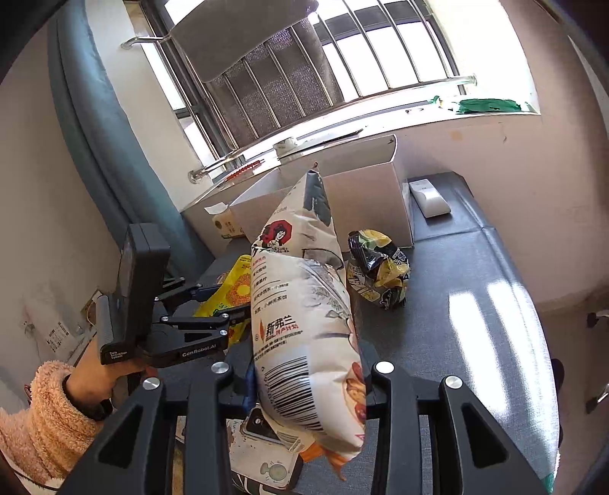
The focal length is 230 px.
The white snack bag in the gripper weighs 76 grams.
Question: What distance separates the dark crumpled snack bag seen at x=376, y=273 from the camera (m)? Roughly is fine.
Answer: 0.20 m.

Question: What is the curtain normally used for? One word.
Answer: Shading

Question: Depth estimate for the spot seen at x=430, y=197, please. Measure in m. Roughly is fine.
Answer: 0.32 m.

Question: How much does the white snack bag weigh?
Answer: 76 grams

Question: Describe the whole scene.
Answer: A black gripper holds a white snack bag above a dark grey table beside a barred window. Other packets, an open white box and a phone are on the table. A hand in a fluffy pinkish-orange sleeve is at the left, near a blue curtain.

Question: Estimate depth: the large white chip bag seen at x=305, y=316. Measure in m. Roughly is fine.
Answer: 0.08 m.

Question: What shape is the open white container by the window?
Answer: Rectangular box

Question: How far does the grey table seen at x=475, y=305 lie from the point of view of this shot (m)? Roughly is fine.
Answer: 0.18 m.

